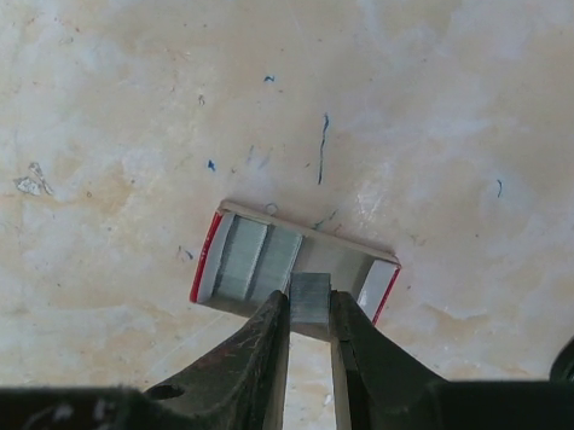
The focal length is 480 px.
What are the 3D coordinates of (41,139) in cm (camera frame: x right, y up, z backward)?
(-8.2, 2.5, -16.6)

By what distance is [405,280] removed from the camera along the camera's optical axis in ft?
0.585

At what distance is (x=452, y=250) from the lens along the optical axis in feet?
0.572

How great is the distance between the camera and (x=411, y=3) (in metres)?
0.152

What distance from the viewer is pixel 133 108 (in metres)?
0.163

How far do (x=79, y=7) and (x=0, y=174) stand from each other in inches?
2.47

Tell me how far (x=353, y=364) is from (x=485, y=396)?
55mm

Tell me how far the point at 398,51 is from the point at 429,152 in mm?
36

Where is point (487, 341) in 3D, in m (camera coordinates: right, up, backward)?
(0.082, -0.051, -0.185)

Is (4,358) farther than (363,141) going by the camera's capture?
Yes

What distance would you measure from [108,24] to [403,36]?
9.4 centimetres

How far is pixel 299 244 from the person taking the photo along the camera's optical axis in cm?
17.4

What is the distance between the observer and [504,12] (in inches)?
5.96

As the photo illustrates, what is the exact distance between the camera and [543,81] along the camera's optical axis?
157 millimetres

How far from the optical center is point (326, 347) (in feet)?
0.612

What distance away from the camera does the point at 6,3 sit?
15.5 cm

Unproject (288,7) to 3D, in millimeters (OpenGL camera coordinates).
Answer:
(1, 66, -153)

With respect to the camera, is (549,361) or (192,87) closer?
(192,87)

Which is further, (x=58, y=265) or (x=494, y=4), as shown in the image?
(x=58, y=265)

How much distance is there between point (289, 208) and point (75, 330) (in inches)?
3.78

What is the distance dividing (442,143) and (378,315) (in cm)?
6.9
